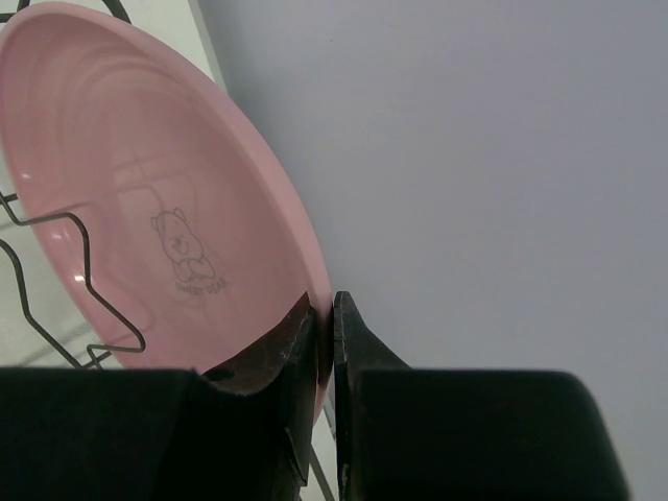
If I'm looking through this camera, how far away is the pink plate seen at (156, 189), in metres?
0.189 m.
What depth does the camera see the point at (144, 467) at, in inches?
1.1 in.
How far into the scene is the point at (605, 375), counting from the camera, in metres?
0.294 m.
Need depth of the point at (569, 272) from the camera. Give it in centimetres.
28.1 cm.
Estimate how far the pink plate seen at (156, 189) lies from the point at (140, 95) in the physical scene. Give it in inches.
1.7 in.
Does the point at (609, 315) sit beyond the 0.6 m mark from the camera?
Nope.
